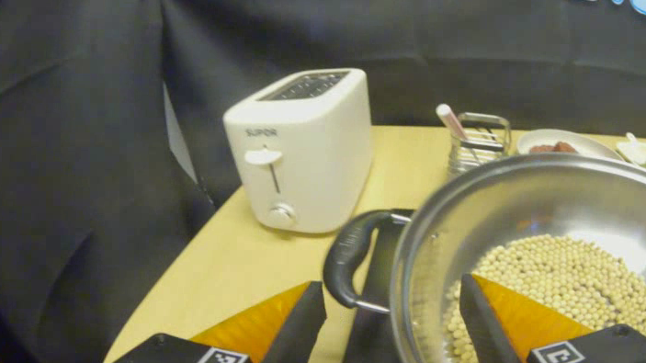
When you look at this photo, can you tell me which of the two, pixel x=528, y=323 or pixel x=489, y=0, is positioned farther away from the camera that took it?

pixel x=489, y=0

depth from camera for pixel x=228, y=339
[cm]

9.2

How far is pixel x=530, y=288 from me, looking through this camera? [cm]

17.3

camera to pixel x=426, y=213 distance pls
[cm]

18.2

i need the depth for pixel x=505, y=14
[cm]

38.2

